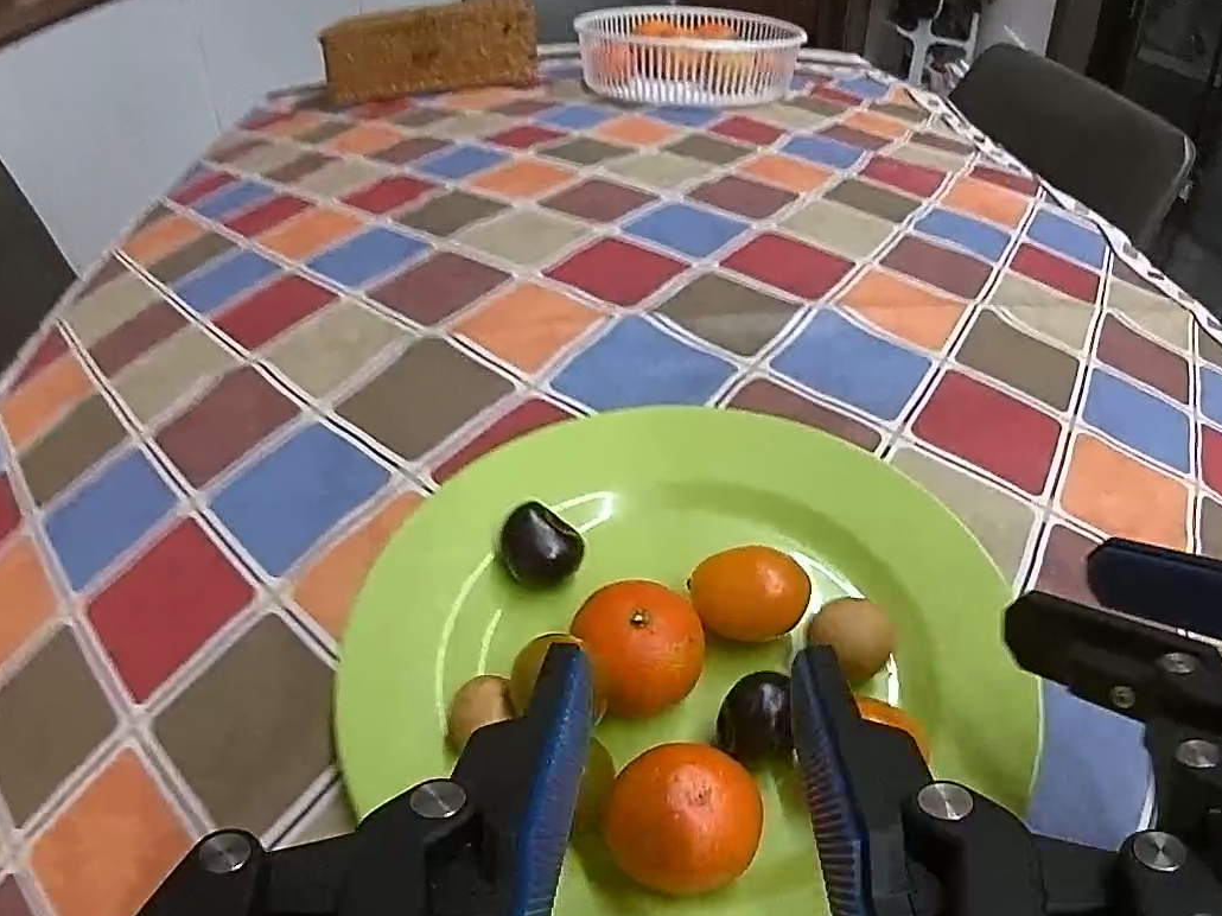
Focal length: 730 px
Query: If a hook dragged the woven box at (379, 56) horizontally until it reached the nearer side edge of the picture, would it move right or left?
Result: left
Query: To tow the woven box at (379, 56) toward the nearer side edge of the picture, do you pull it right?
Result: no
